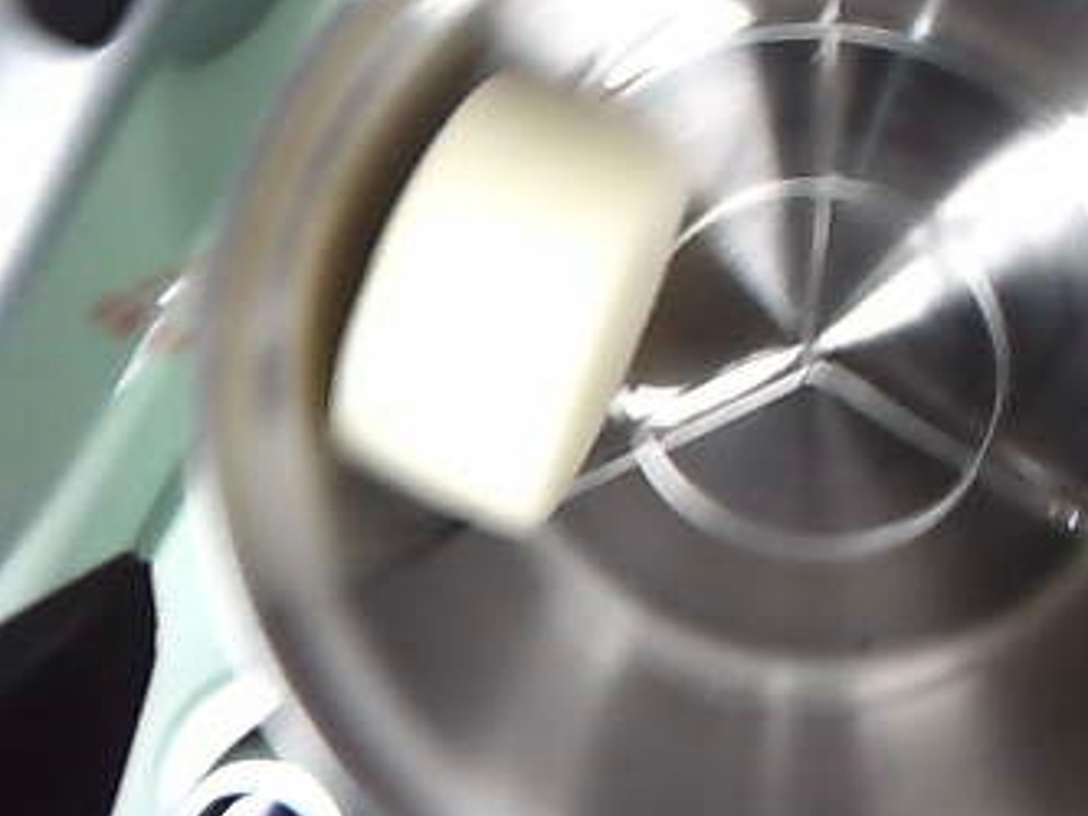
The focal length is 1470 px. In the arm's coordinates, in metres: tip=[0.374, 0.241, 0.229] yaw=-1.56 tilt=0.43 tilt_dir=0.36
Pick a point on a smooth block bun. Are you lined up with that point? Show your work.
Smooth block bun: pixel (503, 303)
Going straight down, the gripper lands at: (753, 462)
Gap right in the image ≈ -0.030 m
Gap up in the image ≈ 0.024 m
Image right, in the arm's axes = (cos(yaw), sin(yaw)) = (cos(-1.56), sin(-1.56)) = (0.011, -1.000)
Image up, in the arm's axes = (-sin(yaw), cos(yaw)) = (1.000, 0.011)
Move = gap right × image right + gap up × image up = -0.030 × (0.011, -1.000) + 0.024 × (1.000, 0.011) = (0.024, 0.030) m
New position = tip + move = (0.374, 0.241) + (0.024, 0.030) = (0.398, 0.271) m
Length of the move = √(0.024² + 0.030²) = 0.038 m
Lined up (within 0.02 m)? 0.038 ≥ 0.02, so no
